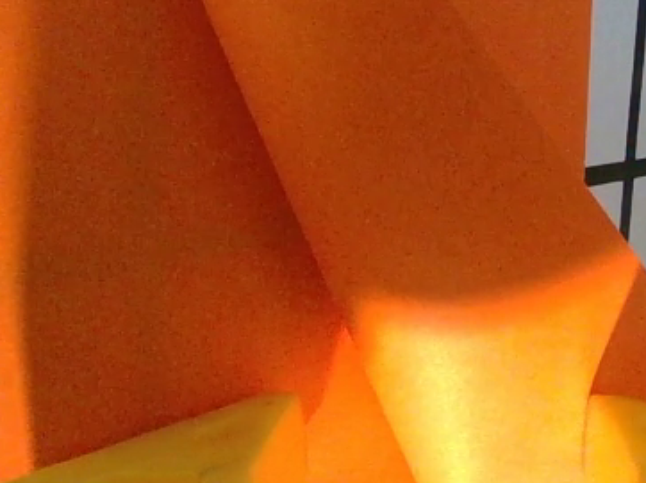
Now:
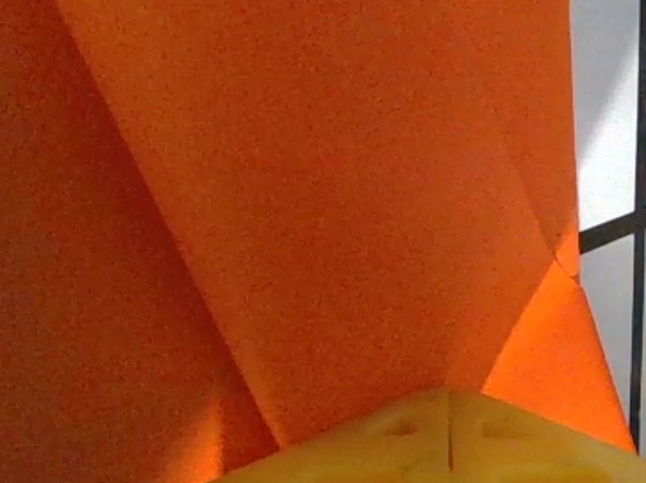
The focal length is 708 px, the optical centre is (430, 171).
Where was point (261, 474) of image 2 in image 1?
on the gripper
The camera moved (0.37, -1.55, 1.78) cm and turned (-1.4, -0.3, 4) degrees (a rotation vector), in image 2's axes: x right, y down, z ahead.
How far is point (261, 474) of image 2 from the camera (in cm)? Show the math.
In image 1: it moves with the camera, so can't triangulate
Estimated depth ≈ 6.9 cm
